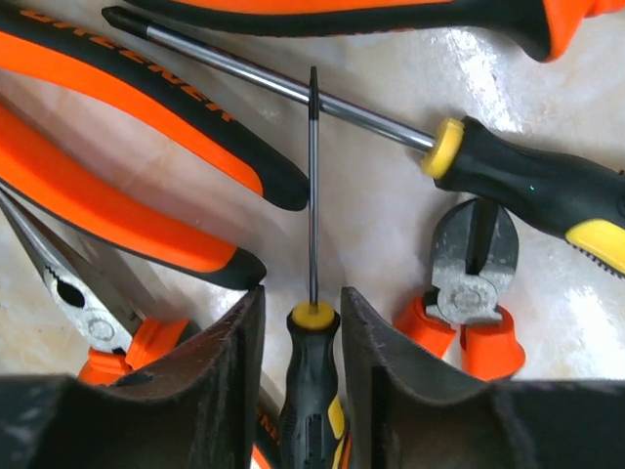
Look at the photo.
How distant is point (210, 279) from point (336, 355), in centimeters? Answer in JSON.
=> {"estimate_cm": 5.5}
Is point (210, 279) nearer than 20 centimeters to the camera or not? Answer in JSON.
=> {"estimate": true}
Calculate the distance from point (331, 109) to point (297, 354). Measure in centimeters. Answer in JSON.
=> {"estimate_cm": 7.8}
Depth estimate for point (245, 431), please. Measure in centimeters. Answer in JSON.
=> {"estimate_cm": 9.3}
